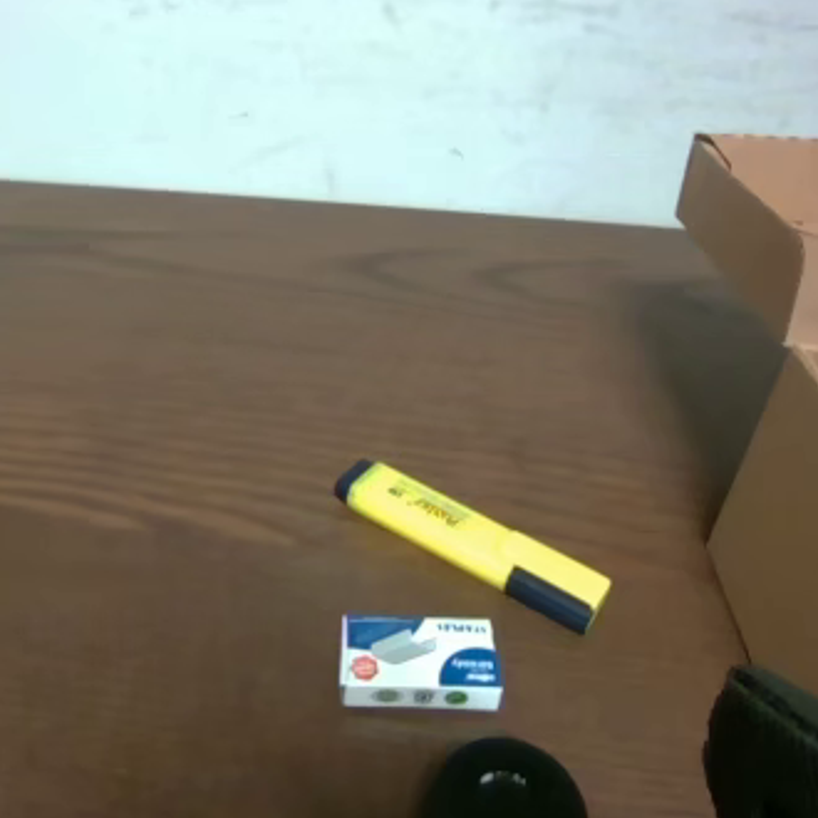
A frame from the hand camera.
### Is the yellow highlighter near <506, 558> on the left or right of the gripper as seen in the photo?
right

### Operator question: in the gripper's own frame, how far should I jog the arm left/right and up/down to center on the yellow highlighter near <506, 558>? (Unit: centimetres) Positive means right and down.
[6.7, 11.0]

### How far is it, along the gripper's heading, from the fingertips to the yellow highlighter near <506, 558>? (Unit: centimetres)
18.4

